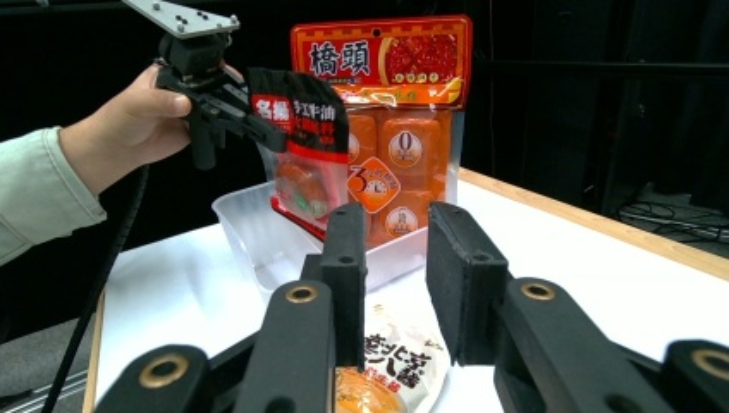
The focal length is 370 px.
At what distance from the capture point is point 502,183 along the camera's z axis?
0.610 meters

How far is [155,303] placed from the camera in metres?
0.388

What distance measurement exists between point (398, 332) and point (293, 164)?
0.172m

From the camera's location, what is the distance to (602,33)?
4.193 ft

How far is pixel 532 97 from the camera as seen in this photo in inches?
59.52

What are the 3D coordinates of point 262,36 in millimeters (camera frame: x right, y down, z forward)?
(-309, -523, 1136)

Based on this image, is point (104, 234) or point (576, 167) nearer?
point (104, 234)

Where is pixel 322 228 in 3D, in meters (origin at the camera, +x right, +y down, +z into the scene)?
(-0.038, 0.018, 0.344)

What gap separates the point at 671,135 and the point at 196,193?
206.3 cm

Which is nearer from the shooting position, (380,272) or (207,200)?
(380,272)

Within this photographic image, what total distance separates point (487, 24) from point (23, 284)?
5.618 ft

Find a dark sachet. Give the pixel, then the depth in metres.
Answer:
(296, 117), 0.309 metres

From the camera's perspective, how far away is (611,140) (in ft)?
4.588

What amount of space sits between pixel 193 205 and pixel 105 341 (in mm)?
917

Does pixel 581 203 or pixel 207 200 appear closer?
pixel 207 200

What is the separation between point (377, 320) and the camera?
1.043 feet

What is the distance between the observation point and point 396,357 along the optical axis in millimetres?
281

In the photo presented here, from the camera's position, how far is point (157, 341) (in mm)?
338
